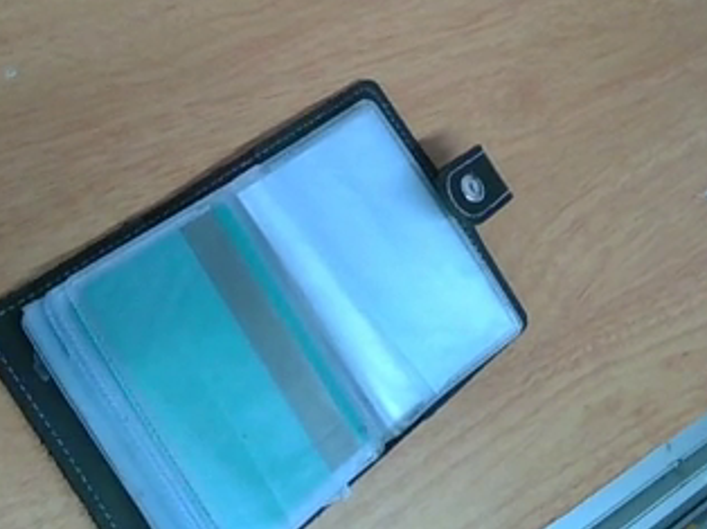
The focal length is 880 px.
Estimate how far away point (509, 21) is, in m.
0.350
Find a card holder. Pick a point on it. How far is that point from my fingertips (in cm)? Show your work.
Where the fingertips would meet: pixel (302, 478), depth: about 9.5 cm
Card holder: pixel (226, 359), depth: about 25.4 cm
Ahead = object depth - fingertip depth = 25.4 - 9.5 = 15.9 cm
Right of the fingertips: about -2.1 cm
Down from the fingertips: about 2.2 cm
Distance = sqrt(ahead^2 + right^2 + down^2) = sqrt(15.9^2 + (-2.1)^2 + 2.2^2) = 16.2 cm
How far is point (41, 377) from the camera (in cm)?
23.7
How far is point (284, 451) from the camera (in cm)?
25.3
